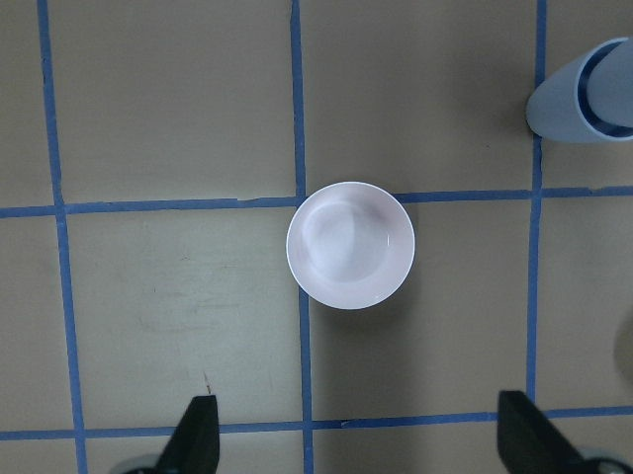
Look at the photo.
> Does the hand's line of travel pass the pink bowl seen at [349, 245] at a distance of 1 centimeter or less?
no
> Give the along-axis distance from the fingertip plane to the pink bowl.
30.9 centimeters forward.
